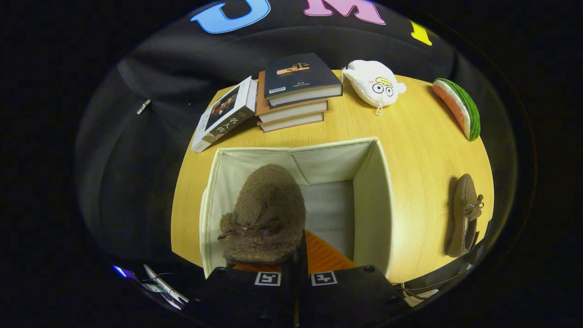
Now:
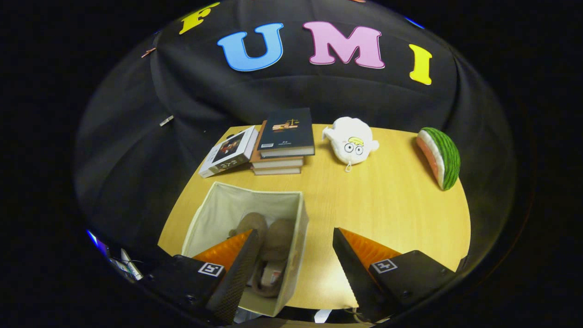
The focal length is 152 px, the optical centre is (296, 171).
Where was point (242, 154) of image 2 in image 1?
[244, 107]
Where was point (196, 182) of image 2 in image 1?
[191, 160]
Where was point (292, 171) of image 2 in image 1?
[313, 119]
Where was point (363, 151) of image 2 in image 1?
[393, 93]
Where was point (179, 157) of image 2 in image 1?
[168, 140]
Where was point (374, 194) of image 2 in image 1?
[413, 141]
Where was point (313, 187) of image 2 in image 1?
[345, 134]
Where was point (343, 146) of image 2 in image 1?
[371, 86]
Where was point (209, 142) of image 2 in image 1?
[196, 114]
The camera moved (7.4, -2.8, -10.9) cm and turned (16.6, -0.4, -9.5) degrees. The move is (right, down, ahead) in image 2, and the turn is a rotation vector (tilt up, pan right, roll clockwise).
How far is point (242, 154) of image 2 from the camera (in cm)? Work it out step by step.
Match in image 1: (244, 107)
Lens distortion: too large to triangulate
Estimated depth ≈ 43.8 cm
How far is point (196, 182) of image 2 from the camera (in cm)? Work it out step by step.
Match in image 1: (191, 160)
Lens distortion: too large to triangulate
Estimated depth ≈ 53.4 cm
